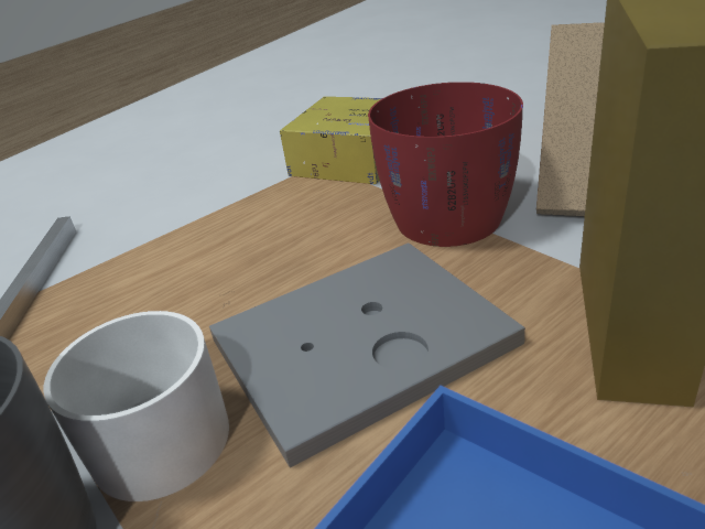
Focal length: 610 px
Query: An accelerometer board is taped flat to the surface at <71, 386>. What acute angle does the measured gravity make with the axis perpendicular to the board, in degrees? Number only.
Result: 89
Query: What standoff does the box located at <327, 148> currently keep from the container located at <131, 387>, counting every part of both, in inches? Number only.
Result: 8.6
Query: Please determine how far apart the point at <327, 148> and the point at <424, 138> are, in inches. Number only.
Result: 5.6
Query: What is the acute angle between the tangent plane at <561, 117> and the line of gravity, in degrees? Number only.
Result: 42
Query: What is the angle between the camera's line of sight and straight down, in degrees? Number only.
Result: 57
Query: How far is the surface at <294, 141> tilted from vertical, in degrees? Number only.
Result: 0
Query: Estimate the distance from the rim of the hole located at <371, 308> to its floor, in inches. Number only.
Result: 0.2
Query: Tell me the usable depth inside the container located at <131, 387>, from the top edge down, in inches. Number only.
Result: 1.8
